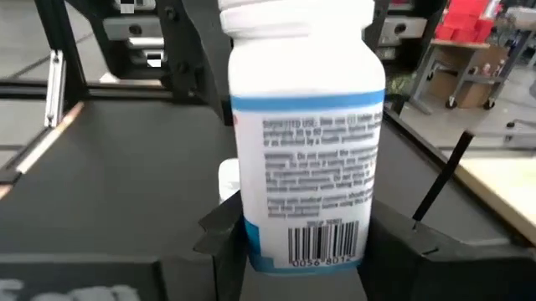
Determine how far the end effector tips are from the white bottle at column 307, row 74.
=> Right now, the white bottle at column 307, row 74 is 57 millimetres from the gripper tips.
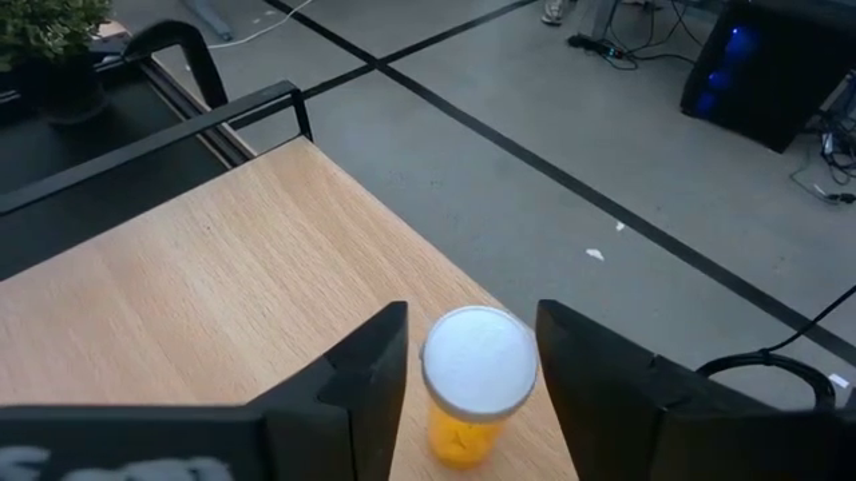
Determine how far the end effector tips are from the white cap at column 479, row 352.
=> Right now, the white cap at column 479, row 352 is 14 millimetres from the gripper tips.
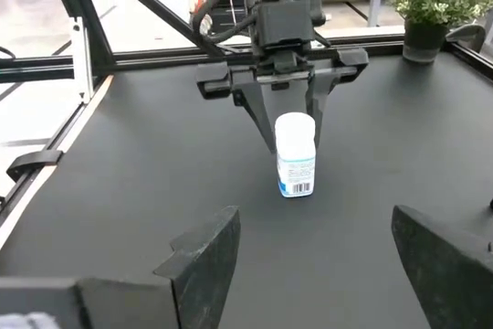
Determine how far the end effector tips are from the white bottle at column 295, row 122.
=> Right now, the white bottle at column 295, row 122 is 191 millimetres from the gripper tips.
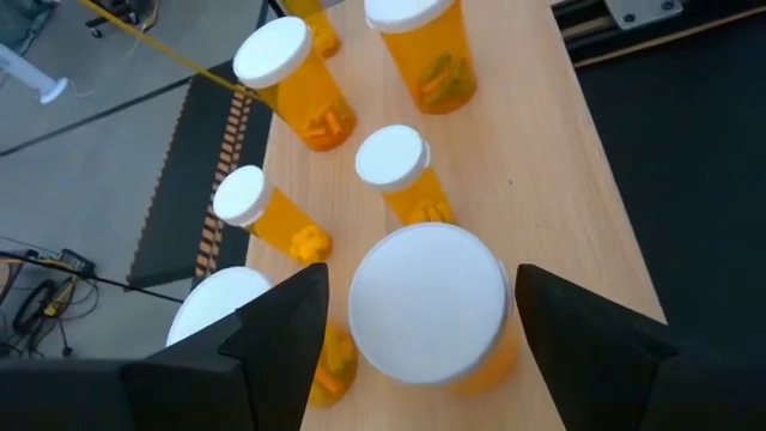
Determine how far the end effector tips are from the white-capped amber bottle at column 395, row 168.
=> Right now, the white-capped amber bottle at column 395, row 168 is 47 millimetres from the gripper tips.
